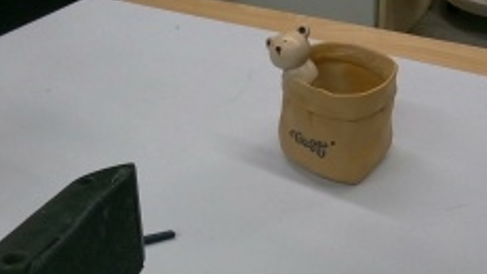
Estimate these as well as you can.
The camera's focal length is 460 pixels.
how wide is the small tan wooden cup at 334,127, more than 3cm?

yes

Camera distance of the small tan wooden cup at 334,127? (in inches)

11.8in

